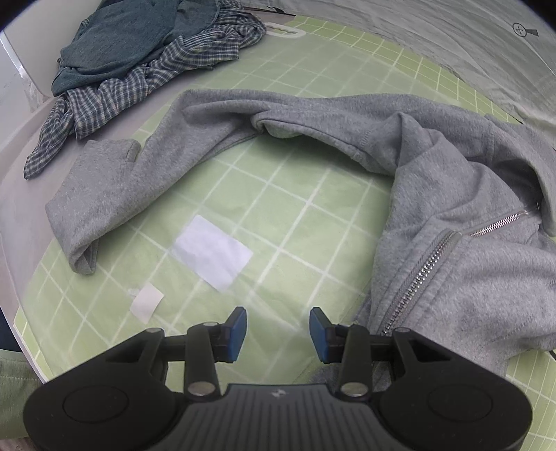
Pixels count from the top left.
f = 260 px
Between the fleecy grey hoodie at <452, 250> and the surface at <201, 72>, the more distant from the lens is the surface at <201, 72>.
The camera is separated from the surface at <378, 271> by 0.145 m.
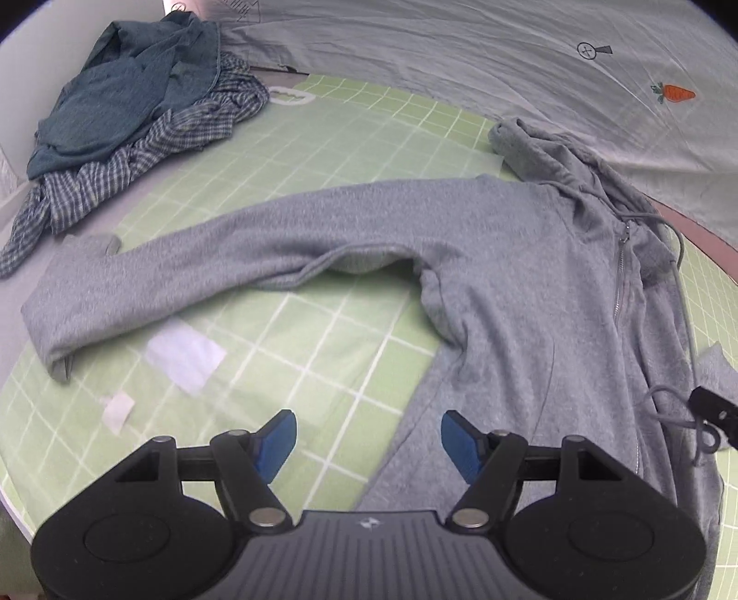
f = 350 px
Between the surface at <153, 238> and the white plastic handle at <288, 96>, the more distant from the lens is the white plastic handle at <288, 96>.
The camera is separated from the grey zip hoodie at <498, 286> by 0.232 m.
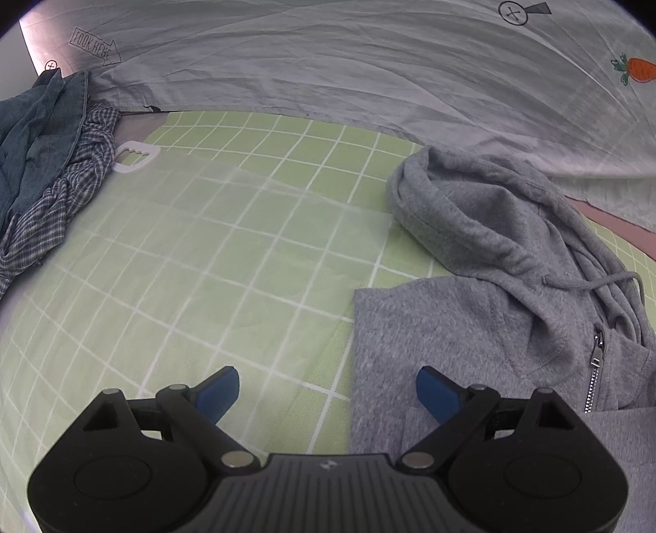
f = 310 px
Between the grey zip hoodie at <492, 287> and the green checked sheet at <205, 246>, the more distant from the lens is the green checked sheet.
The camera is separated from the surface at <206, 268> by 0.211 m.
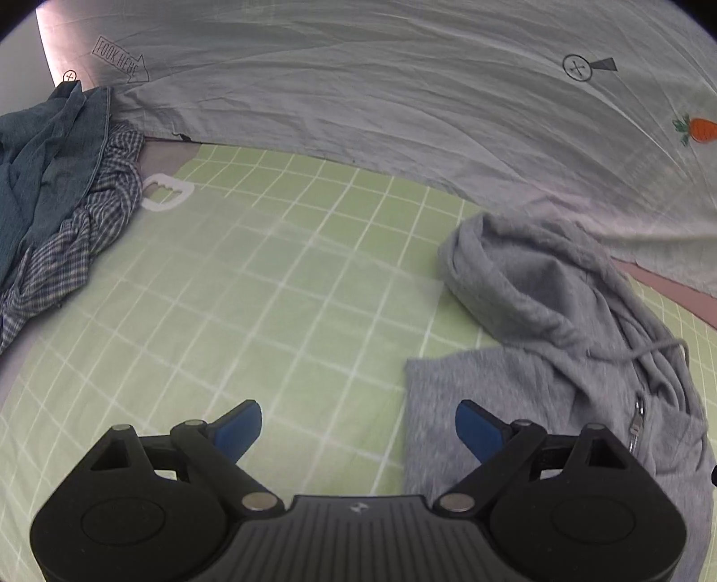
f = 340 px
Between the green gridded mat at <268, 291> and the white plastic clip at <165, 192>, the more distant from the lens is the white plastic clip.
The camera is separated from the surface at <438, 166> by 0.312 m.
